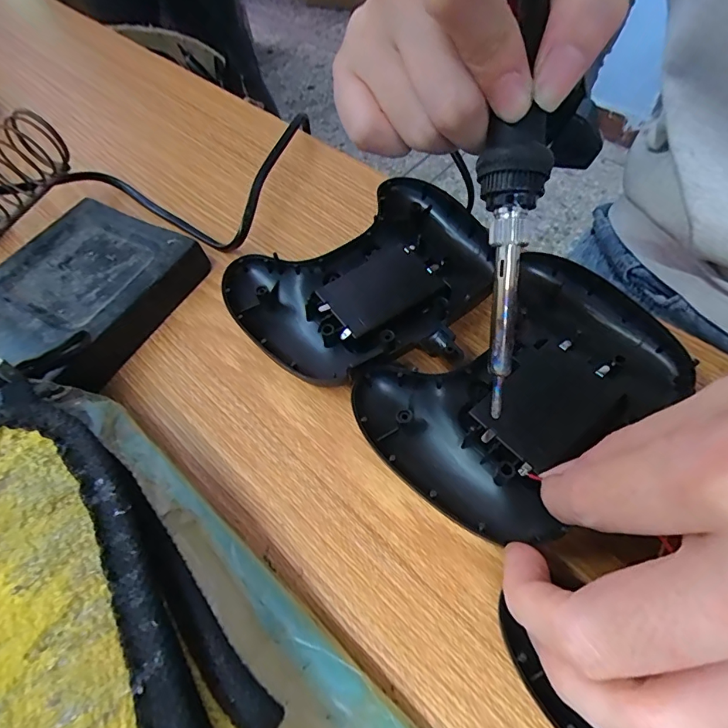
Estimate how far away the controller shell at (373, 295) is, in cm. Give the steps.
Endpoints: (262, 348), (487, 231)
True span ~ 12.4 cm
Apparent span = sqrt((487 - 262)**2 + (348 - 231)**2) = 254 px
Focal length ~ 460 px
Distance from the camera = focal length * true span / apparent span = 460 * 12.4 / 254 = 22.5 cm
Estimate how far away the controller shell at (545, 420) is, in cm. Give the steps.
Endpoints: (613, 285), (420, 495)
True span ~ 11.6 cm
Apparent span = sqrt((613 - 420)**2 + (495 - 285)**2) = 285 px
Distance from the camera = focal length * true span / apparent span = 460 * 11.6 / 285 = 18.7 cm
